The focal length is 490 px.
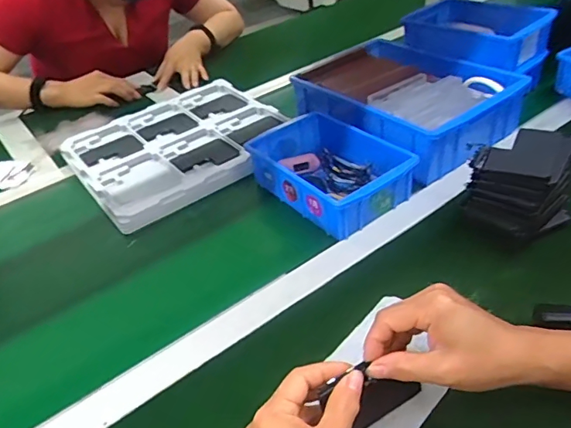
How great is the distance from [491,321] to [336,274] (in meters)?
0.214

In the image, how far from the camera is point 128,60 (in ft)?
3.678

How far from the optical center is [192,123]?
0.834 metres

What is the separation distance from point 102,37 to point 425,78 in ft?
2.356

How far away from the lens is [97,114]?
0.940 m

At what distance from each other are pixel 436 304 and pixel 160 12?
984 mm

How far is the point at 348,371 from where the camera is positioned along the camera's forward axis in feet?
1.195

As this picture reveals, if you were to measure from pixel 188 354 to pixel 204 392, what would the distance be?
45 millimetres

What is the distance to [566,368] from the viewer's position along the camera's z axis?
341 mm

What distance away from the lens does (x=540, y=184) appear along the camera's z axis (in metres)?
0.492

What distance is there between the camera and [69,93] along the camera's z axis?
3.148ft

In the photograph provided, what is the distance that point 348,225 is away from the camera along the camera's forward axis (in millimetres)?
584

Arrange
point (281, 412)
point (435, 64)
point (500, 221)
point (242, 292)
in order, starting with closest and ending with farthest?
1. point (281, 412)
2. point (500, 221)
3. point (242, 292)
4. point (435, 64)

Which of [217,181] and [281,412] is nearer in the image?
[281,412]

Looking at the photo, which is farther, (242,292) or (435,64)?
(435,64)

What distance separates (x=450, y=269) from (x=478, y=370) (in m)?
0.212

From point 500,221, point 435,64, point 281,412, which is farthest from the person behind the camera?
point 435,64

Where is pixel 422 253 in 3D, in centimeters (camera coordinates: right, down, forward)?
(15.8, 4.5, 56.0)

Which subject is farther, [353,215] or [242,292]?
[242,292]

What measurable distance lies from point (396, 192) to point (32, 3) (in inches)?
32.77

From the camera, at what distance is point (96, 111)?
95.4 cm

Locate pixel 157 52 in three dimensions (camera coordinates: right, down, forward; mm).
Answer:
(-301, -379, 1144)

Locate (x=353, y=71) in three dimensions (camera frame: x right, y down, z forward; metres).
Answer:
(0.120, -0.250, 0.853)
